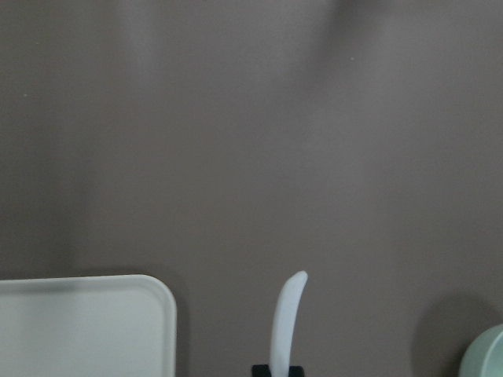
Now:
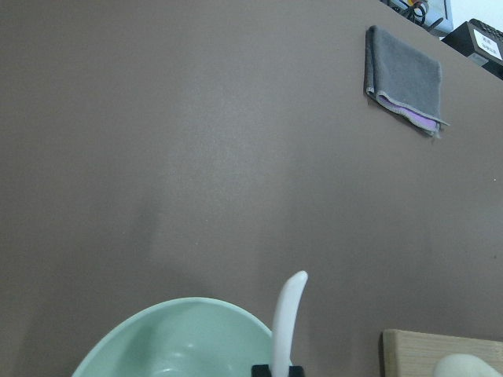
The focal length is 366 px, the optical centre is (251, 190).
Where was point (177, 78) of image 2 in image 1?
[415, 151]
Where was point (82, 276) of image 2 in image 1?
[428, 312]
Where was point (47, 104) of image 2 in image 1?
[362, 212]
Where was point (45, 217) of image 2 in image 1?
[396, 285]
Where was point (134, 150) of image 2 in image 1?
[416, 219]
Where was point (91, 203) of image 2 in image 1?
[412, 266]
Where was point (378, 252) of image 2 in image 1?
out of view
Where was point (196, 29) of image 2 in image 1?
[408, 101]
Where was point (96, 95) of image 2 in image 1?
[381, 191]
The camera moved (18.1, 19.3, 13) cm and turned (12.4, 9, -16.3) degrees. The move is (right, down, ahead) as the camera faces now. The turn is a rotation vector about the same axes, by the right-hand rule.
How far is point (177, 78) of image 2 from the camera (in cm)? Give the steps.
Same point in image 1: (415, 151)
Lens distortion: small
Without the rotation = (415, 151) rotated by (-12.4, -9, 16.3) degrees = (345, 267)
Shift in y = 267 - 78 = 189 px
Pixels from centre = 267 - 190 = 77 px
Depth = (focal length * move down - pixels from centre * move ahead) / shift = (366 * 19.3 - 77 * 13) / 189 = (7063.8 - 1001) / 189 = 6062.8 / 189 = 32.1 cm
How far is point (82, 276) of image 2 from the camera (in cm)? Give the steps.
Same point in image 1: (428, 312)
Lens distortion: small
Without the rotation = (428, 312) rotated by (-12.4, -9, 16.3) degrees = (324, 439)
Shift in x = 324 - 82 = 242 px
Pixels from centre = 324 - 251 = 73 px
Depth = (focal length * move right - pixels from centre * move ahead) / shift = (366 * 18.1 - 73 * 13) / 242 = (6624.6 - 949) / 242 = 5675.6 / 242 = 23.5 cm
